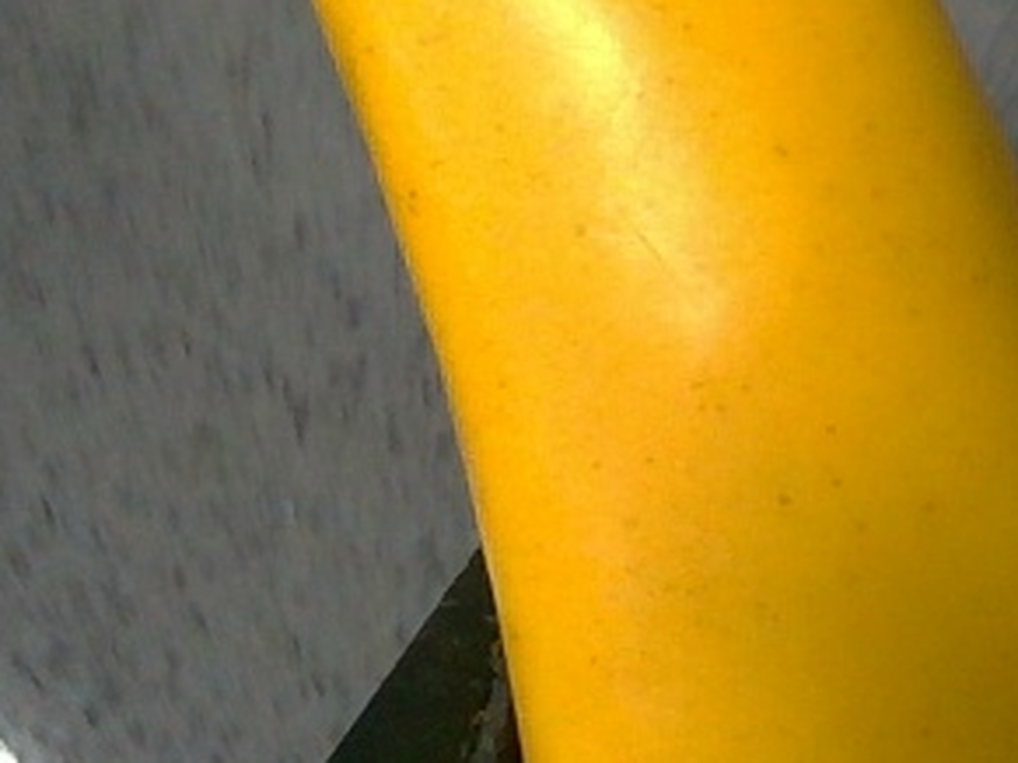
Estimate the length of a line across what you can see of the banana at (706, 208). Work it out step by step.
True size ≈ 3.3 cm
Edges: (418, 285), (999, 130)
Size in pixels = √((999 − 418)² + (285 − 130)²) = 601 px
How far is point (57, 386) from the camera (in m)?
0.23
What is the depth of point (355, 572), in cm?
21.2
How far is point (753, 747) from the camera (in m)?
0.07
